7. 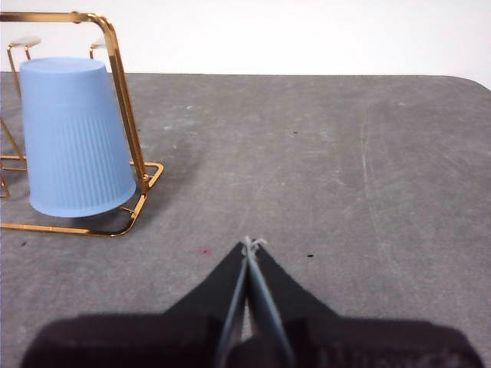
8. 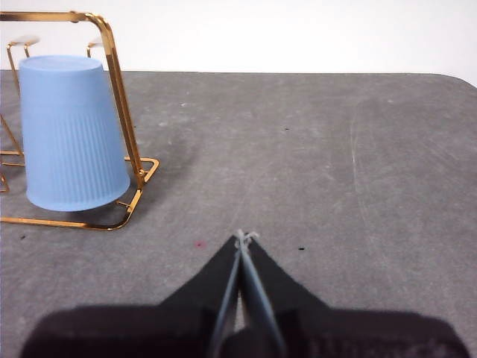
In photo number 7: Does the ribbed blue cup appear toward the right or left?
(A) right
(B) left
(B)

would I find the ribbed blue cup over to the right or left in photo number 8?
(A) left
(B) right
(A)

